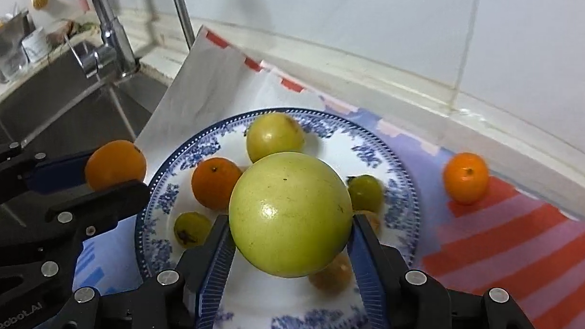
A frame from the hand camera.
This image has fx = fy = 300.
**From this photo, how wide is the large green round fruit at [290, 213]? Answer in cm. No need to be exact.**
5 cm

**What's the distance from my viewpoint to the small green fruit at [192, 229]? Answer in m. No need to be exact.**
0.19 m

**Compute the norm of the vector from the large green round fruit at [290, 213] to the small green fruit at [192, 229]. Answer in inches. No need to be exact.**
5 in

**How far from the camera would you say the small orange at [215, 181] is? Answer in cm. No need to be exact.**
21 cm

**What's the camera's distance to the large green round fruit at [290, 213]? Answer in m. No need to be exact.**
0.10 m

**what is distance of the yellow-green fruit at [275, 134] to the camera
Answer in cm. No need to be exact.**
23 cm

